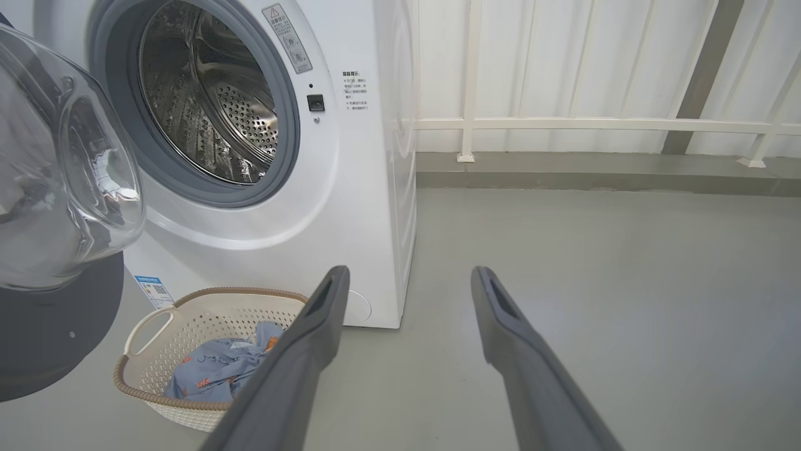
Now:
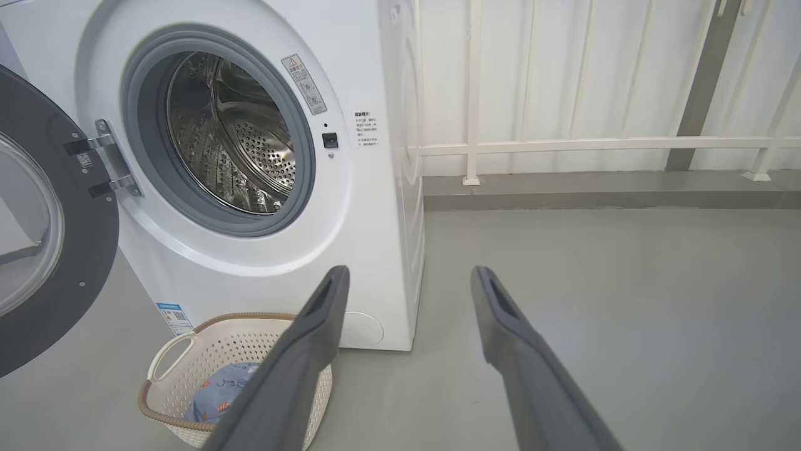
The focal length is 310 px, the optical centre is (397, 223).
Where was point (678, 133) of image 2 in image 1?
[678, 115]
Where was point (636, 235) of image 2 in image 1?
[629, 218]
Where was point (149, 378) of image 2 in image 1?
[125, 353]
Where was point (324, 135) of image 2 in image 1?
[309, 97]
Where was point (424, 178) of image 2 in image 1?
[417, 153]
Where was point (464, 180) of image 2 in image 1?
[458, 157]
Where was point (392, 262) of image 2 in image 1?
[381, 237]
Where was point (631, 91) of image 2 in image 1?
[634, 68]
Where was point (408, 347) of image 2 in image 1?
[396, 325]
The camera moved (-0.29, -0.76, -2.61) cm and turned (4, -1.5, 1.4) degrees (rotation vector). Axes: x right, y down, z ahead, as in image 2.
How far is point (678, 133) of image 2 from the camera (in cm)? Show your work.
Match in image 1: (678, 115)
Lens distortion: too large to triangulate
Depth ≈ 110.7 cm
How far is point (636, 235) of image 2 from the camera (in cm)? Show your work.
Match in image 1: (629, 218)
Lens distortion: small
Corrected for the turn = (629, 218) rotated by (-4, 1.5, -1.4) degrees = (642, 234)
Shift in x = 642 - 636 = 6 px, too small to triangulate
Depth ≈ 95.8 cm
